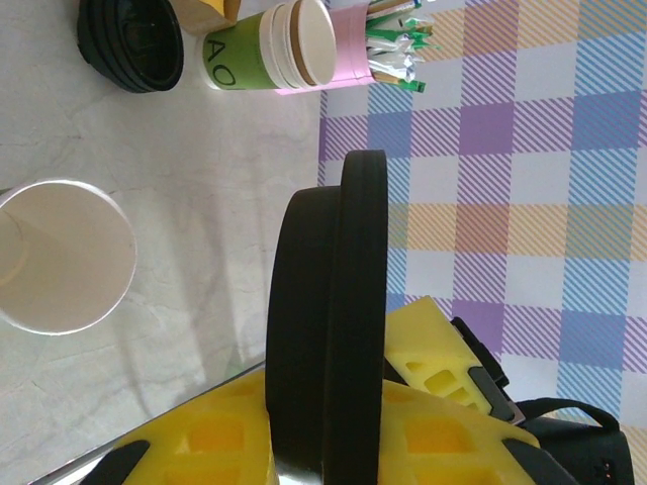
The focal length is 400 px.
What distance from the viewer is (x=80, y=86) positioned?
0.330 m

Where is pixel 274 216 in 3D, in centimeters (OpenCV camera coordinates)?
(-6.8, -4.3, 62.6)

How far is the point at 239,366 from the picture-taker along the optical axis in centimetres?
55.9

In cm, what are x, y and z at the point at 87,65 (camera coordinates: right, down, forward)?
(-19.6, -15.2, 33.5)

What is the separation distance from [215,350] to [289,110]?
39.3 centimetres

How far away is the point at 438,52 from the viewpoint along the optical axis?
2.393 feet

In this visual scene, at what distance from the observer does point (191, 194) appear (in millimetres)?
457

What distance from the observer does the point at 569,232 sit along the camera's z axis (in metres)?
0.654

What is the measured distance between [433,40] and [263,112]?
0.378m

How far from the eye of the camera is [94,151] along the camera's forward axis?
1.134 ft

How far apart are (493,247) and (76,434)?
0.656 m

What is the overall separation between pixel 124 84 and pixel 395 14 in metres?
0.339

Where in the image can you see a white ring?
(61, 258)

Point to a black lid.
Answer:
[328,324]

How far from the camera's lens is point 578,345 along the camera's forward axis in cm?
65.4

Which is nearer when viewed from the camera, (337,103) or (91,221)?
(91,221)

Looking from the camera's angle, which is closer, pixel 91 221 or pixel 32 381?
pixel 91 221

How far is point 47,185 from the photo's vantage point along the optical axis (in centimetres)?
21.7

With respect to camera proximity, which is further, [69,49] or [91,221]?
[69,49]
